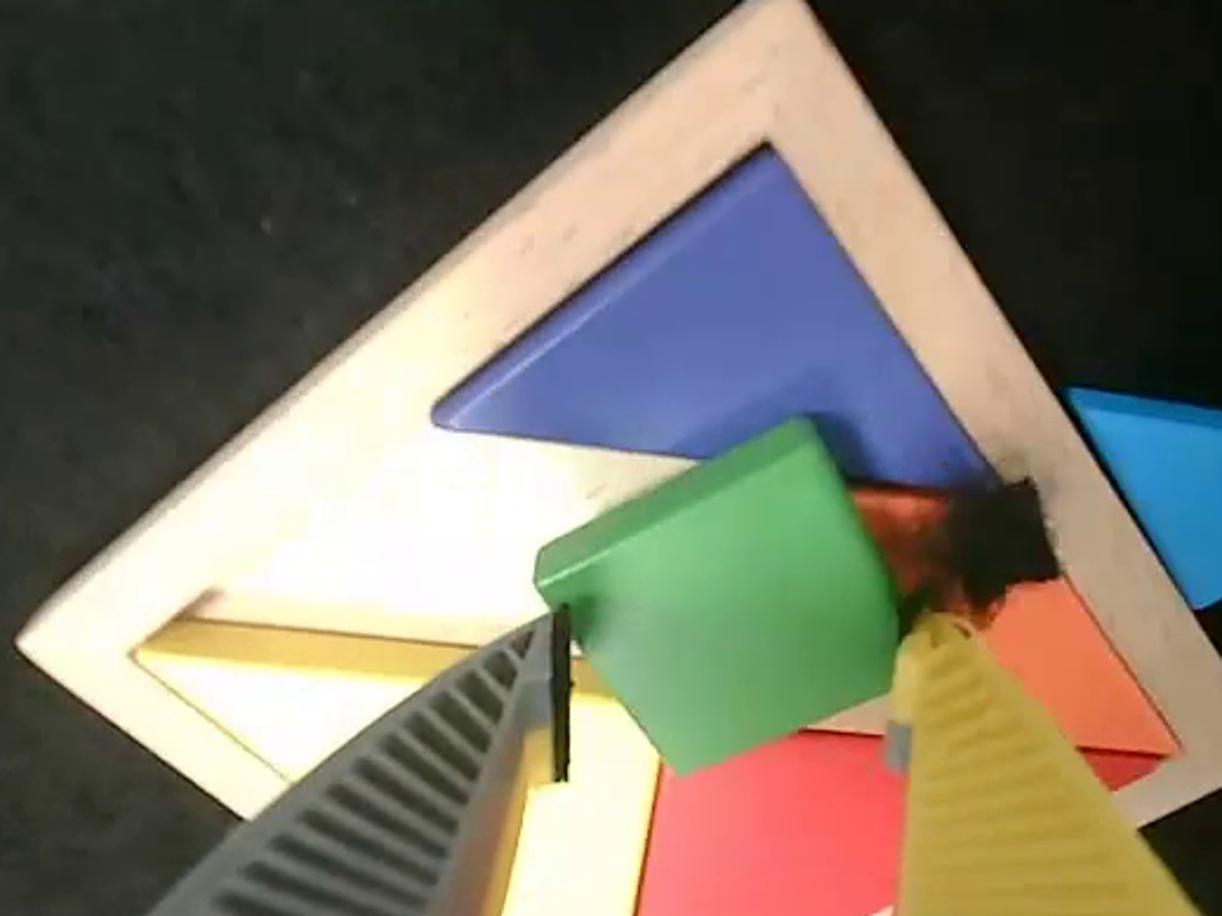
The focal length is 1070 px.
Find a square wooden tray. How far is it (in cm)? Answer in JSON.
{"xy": [344, 455], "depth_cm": 12.1}
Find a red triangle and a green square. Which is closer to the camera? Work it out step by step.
Red triangle: at (752, 886), depth ~ 15.4 cm
Green square: at (721, 589), depth ~ 11.9 cm
Compare the depths: 11.9 < 15.4
Answer: green square
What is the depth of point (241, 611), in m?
0.13
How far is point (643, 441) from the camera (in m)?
0.12
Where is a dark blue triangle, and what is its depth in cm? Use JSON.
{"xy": [721, 335], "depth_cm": 11.4}
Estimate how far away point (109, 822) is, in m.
0.15
